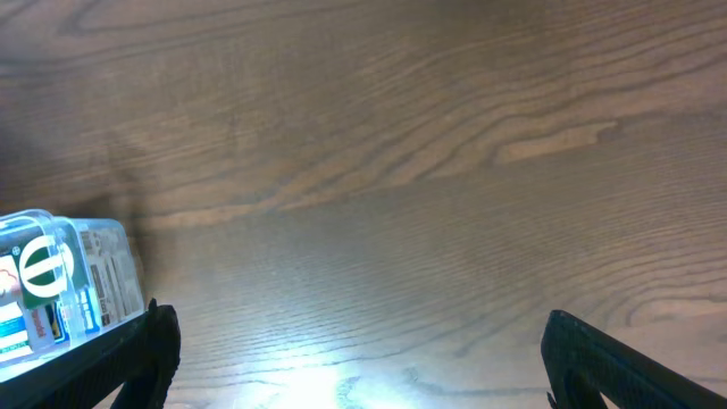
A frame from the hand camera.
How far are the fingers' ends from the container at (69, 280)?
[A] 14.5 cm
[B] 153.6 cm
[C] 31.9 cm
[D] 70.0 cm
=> C
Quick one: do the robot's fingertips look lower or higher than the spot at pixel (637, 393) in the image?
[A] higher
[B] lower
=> A
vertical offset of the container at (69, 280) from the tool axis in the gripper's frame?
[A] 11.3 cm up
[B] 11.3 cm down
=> B
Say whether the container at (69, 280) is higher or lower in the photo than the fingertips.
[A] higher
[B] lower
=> A
